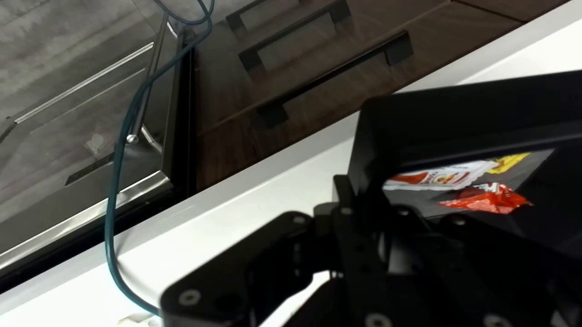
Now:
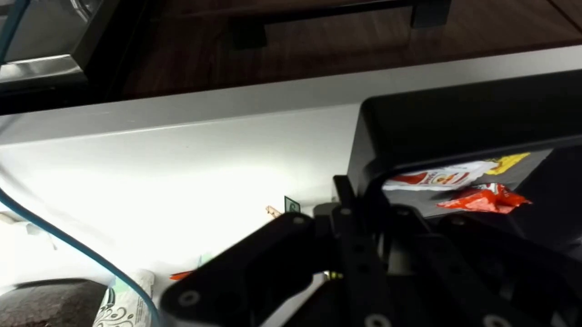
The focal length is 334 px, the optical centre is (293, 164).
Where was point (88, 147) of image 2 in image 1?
[187, 232]
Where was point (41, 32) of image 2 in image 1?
[134, 165]
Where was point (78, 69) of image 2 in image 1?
[166, 179]
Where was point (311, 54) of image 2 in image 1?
[323, 111]
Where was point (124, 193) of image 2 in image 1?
hidden
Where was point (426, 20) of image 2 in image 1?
[398, 56]
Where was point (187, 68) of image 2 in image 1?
[236, 154]
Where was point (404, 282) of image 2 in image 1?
on the gripper
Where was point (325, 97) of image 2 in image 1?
[346, 133]
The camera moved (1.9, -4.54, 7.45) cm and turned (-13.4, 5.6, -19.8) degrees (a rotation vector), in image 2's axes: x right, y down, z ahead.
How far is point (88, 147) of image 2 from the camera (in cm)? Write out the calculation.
Same point in image 1: (187, 232)
Lens distortion: small
Without the rotation = (187, 232) rotated by (13.4, -5.6, 19.8) degrees = (147, 109)
Shift in x = 147 - 88 = 59 px
Pixels from centre = 147 - 293 = -146 px
Depth = (focal length · move right - pixels from centre · move ahead) / shift = (334 · 1.9 - (-146) · 7.45) / 59 = (634.6 - (-1087.7)) / 59 = 1722.3 / 59 = 29.2 cm
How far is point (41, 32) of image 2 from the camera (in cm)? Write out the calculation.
Same point in image 1: (134, 165)
Lens distortion: small
Without the rotation = (134, 165) rotated by (13.4, -5.6, 19.8) degrees = (108, 18)
Shift in x = 108 - 41 = 67 px
Pixels from centre = 108 - 293 = -185 px
Depth = (focal length · move right - pixels from centre · move ahead) / shift = (334 · 1.9 - (-185) · 7.45) / 67 = (634.6 - (-1378.25)) / 67 = 2012.85 / 67 = 30.0 cm
